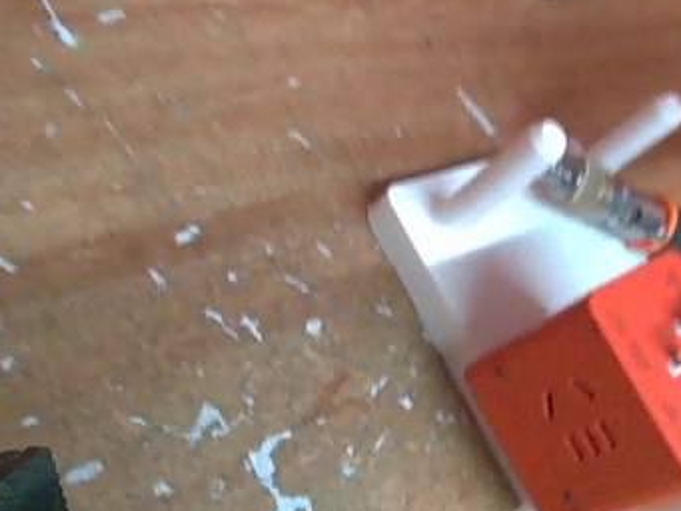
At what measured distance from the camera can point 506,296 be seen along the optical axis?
0.922 ft

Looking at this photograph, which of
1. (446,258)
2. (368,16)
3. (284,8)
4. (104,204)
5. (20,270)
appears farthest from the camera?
(368,16)

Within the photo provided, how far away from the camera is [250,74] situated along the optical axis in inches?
11.46

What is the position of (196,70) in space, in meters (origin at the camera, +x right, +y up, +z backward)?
(-0.050, 0.066, -0.280)

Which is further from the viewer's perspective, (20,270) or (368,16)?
(368,16)

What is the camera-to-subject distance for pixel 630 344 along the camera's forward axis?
0.210 metres

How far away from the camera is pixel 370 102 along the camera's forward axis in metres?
0.315

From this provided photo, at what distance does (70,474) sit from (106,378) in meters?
0.026

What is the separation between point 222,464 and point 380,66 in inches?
7.07

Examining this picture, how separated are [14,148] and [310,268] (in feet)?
0.316

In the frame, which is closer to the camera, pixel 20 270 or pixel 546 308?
pixel 20 270

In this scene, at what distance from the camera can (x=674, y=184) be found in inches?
15.69

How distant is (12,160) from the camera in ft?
0.767

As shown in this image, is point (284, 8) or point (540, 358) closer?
point (540, 358)

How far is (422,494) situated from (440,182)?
4.38 inches

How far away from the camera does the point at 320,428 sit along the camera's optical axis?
24.2 centimetres

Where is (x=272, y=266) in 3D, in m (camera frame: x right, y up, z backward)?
(-0.021, -0.003, -0.259)

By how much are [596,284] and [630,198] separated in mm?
37

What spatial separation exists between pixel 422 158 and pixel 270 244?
0.279 ft

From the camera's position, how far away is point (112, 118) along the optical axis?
0.255m

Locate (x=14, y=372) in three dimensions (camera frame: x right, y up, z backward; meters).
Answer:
(-0.082, -0.029, -0.209)

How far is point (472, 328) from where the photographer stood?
267 millimetres

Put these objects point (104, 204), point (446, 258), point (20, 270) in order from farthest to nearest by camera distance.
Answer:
point (446, 258) > point (104, 204) > point (20, 270)
